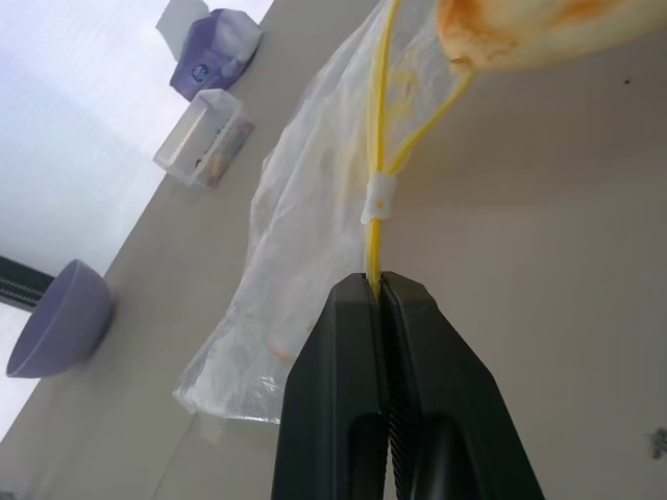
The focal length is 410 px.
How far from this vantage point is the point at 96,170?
743 mm

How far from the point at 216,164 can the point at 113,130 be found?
1.424 ft

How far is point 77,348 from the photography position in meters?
0.436

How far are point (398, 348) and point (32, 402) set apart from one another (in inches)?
24.82

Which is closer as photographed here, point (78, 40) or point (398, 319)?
point (398, 319)

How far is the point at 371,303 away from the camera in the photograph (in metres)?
0.080

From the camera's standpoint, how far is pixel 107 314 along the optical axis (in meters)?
0.465

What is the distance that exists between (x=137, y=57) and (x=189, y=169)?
1.281ft

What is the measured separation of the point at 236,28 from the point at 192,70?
0.085m

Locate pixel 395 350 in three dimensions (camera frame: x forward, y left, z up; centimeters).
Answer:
(7.3, -1.1, -1.7)

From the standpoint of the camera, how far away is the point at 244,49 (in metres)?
0.568

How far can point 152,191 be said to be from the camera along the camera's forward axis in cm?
79.9

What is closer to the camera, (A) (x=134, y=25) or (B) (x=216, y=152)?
(B) (x=216, y=152)

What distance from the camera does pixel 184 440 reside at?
0.795 feet

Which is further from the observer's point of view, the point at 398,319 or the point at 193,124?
the point at 193,124

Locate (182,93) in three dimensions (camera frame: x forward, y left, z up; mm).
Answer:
(616, 223, 240)

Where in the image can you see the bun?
[530,26]

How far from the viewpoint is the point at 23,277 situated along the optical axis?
701 mm
